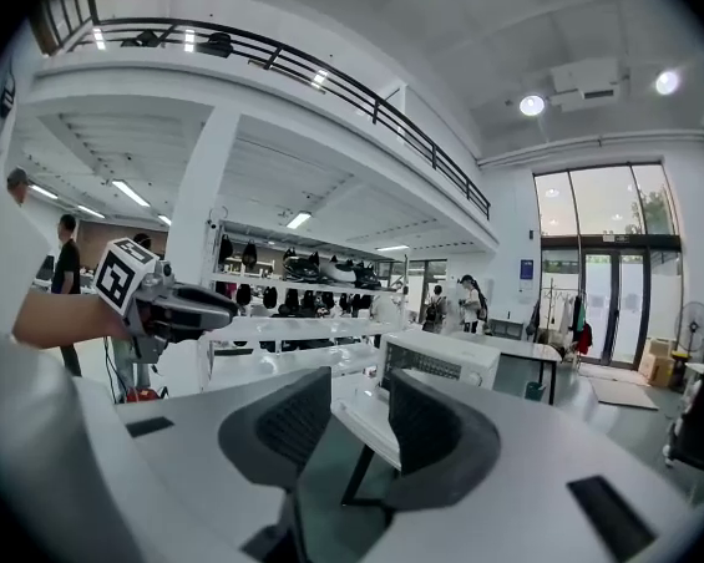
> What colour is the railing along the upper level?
Black
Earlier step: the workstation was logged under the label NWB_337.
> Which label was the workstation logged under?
NWB_337
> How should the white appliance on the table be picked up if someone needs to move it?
Make sure it is unplugged and cool, then support it from both sides and keep it level.
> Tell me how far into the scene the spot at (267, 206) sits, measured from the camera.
approx. 10.5ft
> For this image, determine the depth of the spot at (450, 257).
approx. 15.3ft
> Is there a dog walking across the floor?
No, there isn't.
